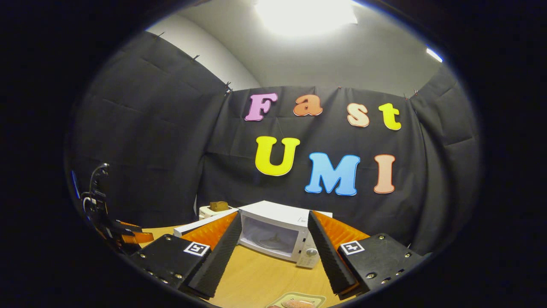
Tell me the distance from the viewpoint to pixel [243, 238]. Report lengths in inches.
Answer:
20.6 inches
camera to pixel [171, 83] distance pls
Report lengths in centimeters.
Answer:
66.3 centimeters
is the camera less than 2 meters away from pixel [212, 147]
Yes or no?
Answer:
yes
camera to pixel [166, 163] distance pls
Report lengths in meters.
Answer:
0.847 meters
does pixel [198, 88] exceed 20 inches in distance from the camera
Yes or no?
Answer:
yes
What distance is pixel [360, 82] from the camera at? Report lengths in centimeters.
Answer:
164.0 centimeters
